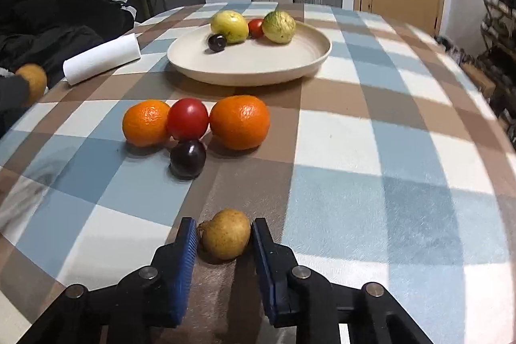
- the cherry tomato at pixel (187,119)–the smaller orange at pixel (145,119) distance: 3 cm
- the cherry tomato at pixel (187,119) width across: 3 cm
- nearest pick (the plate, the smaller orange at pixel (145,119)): the smaller orange
